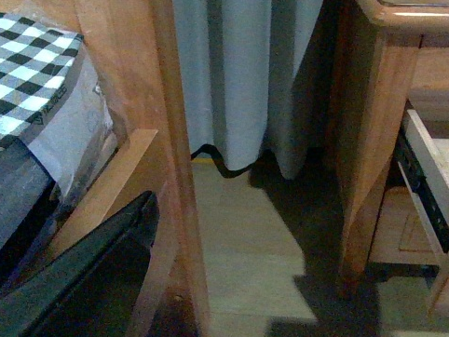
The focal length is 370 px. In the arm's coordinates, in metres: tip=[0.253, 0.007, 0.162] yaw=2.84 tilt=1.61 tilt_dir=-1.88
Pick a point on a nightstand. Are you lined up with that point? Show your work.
Nightstand: pixel (383, 87)
Where the gripper would land if lowered vertically: below the image
Offset right in the image: about 0.119 m
Offset up in the image: about 0.302 m
Image right, in the arm's axes = (cos(yaw), sin(yaw)) = (cos(2.84), sin(2.84)) = (-0.955, 0.297)
Image up, in the arm's axes = (-sin(yaw), cos(yaw)) = (-0.297, -0.955)
Move = offset right * image right + offset up * image up = 0.119 * (-0.955, 0.297) + 0.302 * (-0.297, -0.955) = (-0.203, -0.253) m
Goal = tip + move = (0.253, 0.007) + (-0.203, -0.253) = (0.050, -0.246) m
Distance to move = sqrt((-0.203)^2 + (-0.253)^2) = 0.324 m
Lined up (within 0.02 m)? 0.324 >= 0.02, so no
